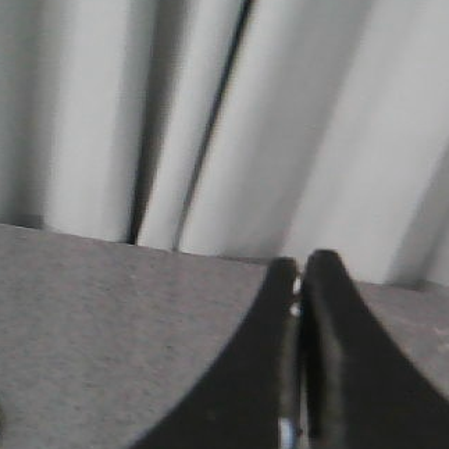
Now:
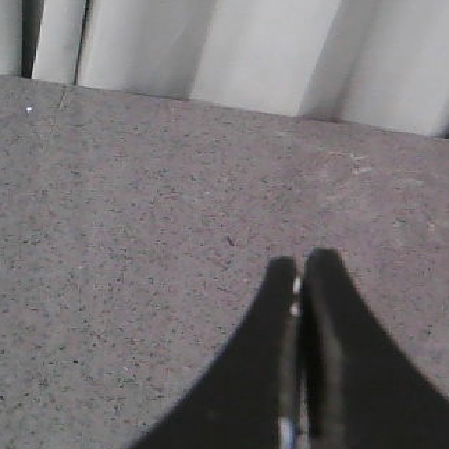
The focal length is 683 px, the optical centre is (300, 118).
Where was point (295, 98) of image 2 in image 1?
[379, 265]
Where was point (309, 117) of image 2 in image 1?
[394, 285]
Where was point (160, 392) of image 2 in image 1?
out of view
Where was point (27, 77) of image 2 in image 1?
[133, 244]
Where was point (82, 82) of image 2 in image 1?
[183, 248]
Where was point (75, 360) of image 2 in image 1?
out of view
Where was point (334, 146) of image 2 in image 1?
[417, 318]
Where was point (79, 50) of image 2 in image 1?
[179, 220]
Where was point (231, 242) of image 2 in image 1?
hidden
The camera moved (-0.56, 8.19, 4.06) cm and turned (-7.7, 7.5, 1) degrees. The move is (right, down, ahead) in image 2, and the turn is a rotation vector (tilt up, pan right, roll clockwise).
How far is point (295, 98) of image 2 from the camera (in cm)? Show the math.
In image 1: (379, 265)
Lens distortion: small
Corrected for the turn = (379, 265) rotated by (7.7, -7.5, -1) degrees = (290, 170)
Shift in y = 170 - 98 = 72 px
Pixels from centre = 170 - 118 = 52 px
Depth = (focal length * move down - pixels from centre * move ahead) / shift = (683 * 8.19 - 52 * 4.06) / 72 = (5593.77 - 211.12) / 72 = 5382.65 / 72 = 74.8 cm
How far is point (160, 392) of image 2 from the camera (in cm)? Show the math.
In image 1: out of view, so can't triangulate
Estimated depth ~ 46.7 cm
